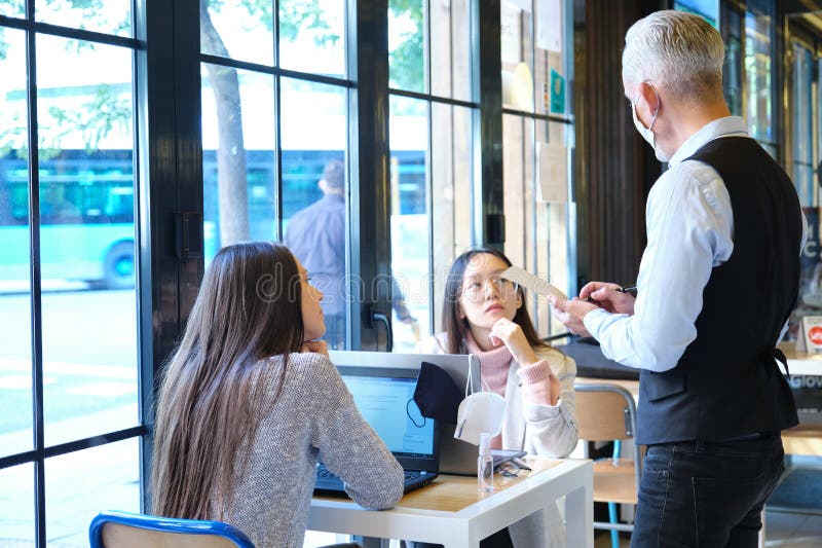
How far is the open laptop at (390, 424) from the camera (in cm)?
236.3
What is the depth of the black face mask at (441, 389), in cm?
228.7
